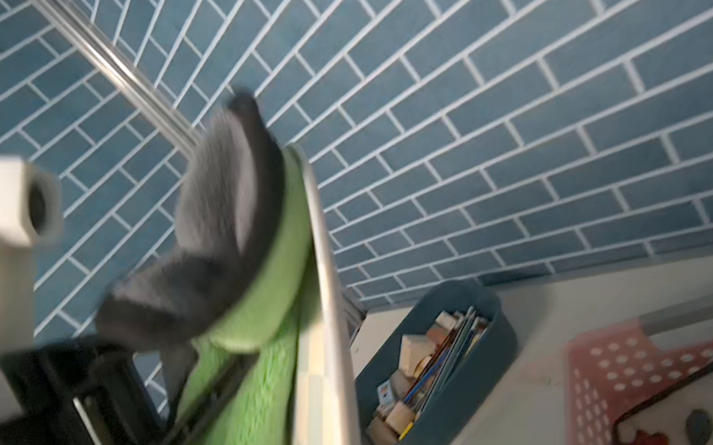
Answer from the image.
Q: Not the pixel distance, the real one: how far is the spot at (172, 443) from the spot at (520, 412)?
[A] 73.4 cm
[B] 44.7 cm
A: B
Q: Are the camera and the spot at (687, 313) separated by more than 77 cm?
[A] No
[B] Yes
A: A
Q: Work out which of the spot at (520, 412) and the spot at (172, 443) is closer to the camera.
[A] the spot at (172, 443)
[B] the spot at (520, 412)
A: A
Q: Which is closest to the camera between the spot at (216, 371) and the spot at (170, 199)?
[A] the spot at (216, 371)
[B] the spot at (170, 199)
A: A
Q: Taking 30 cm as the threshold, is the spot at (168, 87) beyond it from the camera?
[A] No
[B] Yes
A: B
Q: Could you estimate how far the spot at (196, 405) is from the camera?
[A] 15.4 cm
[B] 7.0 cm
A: A
